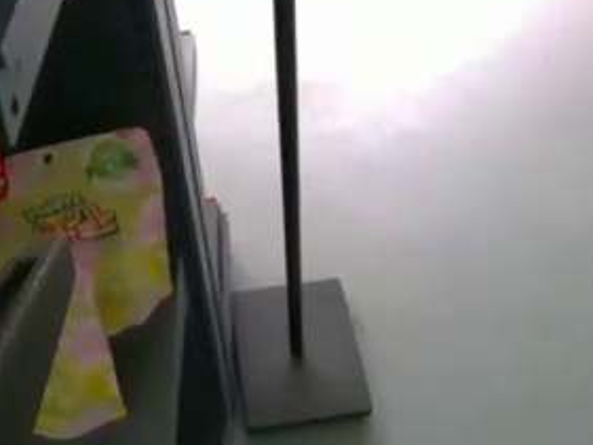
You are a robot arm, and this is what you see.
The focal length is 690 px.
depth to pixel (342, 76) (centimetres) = 179
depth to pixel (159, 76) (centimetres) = 62
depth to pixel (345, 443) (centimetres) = 116
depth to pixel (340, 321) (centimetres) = 126
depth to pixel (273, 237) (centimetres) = 143
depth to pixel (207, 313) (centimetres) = 89
